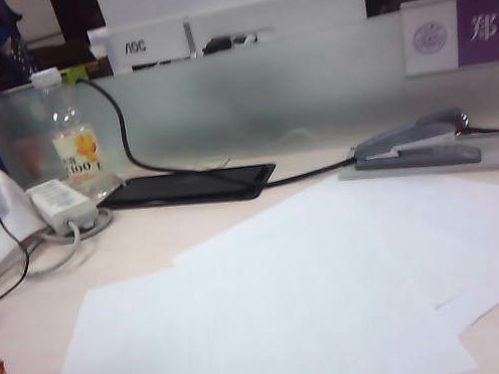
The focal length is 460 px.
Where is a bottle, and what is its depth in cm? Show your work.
Location: (74, 139)
Edges: (53, 144), (90, 125)
Apparent span = √((90 − 53)² + (144 − 125)²) = 42 px
Physical span ≈ 6.2 cm
Depth = focal length × physical span ÷ apparent span = 460 × 6.2 ÷ 42 = 67.9 cm
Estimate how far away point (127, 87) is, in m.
0.735
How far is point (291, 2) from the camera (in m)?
0.717
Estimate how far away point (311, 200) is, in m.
0.540
